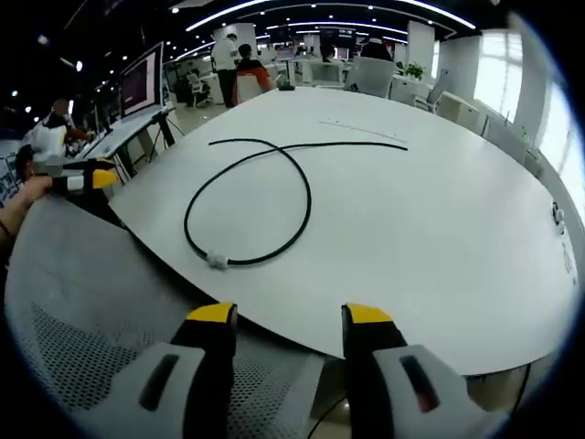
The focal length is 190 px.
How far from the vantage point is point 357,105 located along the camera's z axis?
0.709 meters

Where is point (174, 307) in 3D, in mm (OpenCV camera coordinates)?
(-165, 120, 211)

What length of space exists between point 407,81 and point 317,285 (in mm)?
3425

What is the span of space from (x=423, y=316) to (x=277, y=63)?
4286 millimetres

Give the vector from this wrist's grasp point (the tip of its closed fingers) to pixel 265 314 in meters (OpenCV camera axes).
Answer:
(-0.037, 0.048, 0.083)

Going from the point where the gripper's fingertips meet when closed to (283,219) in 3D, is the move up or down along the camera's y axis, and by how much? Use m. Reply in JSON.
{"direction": "up", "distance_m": 0.066}

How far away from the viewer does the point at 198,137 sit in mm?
563

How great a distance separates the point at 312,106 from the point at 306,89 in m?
0.420

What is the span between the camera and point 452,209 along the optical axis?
297 mm

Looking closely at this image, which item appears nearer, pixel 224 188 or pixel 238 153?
pixel 224 188

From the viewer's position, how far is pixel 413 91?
212.1 cm

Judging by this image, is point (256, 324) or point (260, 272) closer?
point (256, 324)

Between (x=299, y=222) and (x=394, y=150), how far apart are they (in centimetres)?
35.5

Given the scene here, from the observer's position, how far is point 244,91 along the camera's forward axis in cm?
230.6

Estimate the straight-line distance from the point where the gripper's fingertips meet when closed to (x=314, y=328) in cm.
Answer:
9.4

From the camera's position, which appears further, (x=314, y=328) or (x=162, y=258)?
(x=162, y=258)

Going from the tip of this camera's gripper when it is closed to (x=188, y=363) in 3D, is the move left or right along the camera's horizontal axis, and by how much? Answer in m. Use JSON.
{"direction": "left", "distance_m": 0.041}

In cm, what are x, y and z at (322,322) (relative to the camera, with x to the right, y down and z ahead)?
(3.4, 11.6, 19.9)

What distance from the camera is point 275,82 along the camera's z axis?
2492mm

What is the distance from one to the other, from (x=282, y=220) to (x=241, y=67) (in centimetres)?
295.4

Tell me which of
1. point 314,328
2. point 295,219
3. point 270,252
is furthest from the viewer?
point 295,219

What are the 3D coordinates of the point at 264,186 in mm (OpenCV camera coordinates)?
(-54, -67, 359)

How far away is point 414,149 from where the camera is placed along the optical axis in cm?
45.0

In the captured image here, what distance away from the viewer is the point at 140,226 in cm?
31.2

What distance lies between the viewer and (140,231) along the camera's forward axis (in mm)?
302

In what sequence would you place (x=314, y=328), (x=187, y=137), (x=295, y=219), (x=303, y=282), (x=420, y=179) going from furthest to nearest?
(x=187, y=137) → (x=420, y=179) → (x=295, y=219) → (x=303, y=282) → (x=314, y=328)

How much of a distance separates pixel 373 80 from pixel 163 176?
1.532m
